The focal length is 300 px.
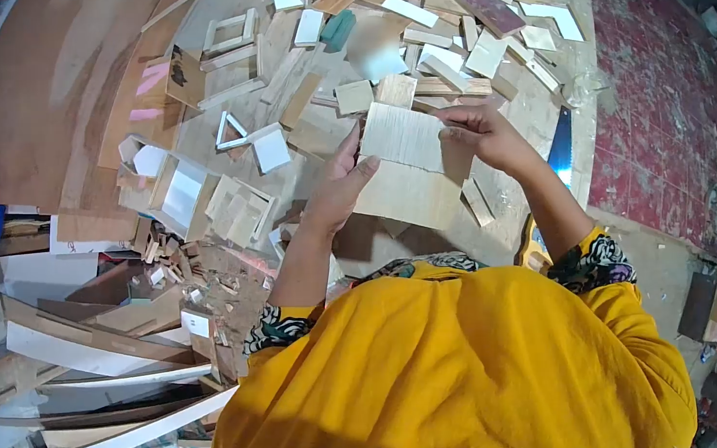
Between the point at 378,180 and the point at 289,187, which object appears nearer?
the point at 378,180

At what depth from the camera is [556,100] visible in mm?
521

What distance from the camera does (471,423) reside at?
0.15 metres

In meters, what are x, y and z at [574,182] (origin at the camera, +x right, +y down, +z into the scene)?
(0.463, -0.099, 0.523)

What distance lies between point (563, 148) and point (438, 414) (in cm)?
61.0

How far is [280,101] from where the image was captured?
578mm

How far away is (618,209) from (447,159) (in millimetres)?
1347

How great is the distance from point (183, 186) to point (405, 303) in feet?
1.85

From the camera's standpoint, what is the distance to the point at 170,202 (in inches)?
23.25

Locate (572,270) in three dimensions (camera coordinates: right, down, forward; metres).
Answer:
(0.266, 0.055, 0.301)

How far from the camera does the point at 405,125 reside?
0.34 metres

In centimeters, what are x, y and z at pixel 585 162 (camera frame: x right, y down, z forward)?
(50.3, -14.9, 52.1)

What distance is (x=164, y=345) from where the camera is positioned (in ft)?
4.15

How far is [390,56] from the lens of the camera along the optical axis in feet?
1.82

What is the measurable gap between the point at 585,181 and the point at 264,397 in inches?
27.89

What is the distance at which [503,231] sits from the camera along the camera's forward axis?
1.783 feet

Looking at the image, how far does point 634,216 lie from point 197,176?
182.2cm

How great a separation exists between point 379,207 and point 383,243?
210 millimetres

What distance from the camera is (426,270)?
0.39m
